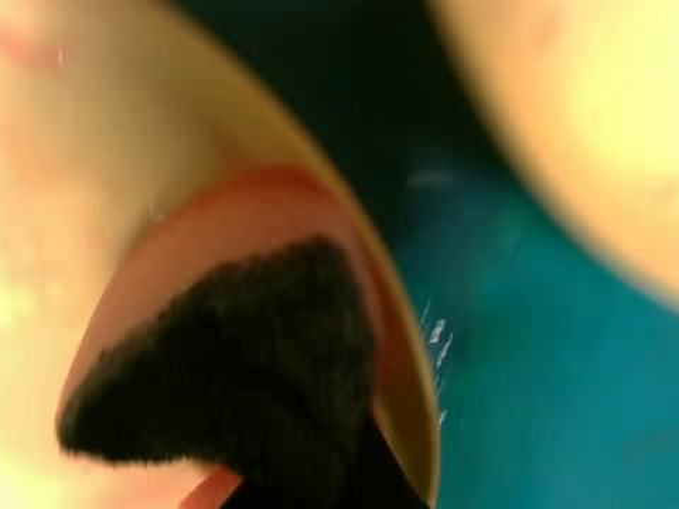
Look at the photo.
Operator: distance camera the point at (x=497, y=467)
[meters]
Robot: About 0.110 m
Operator: Does the dark sponge at (x=231, y=359) fall at a range of less than 0.2 m from the camera? Return a boolean.
Robot: True
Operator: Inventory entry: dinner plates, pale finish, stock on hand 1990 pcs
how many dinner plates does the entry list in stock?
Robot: 1990 pcs
Operator: Estimate how far from the lens the point at (x=422, y=98) is. [meters]
Robot: About 0.080 m
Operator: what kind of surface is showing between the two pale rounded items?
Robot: It's a blue-green surface, dark towards the top of the photo.
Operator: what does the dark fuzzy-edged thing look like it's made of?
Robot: Sponge or scouring-pad material
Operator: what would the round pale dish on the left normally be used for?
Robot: It's normally used for serving or holding food.
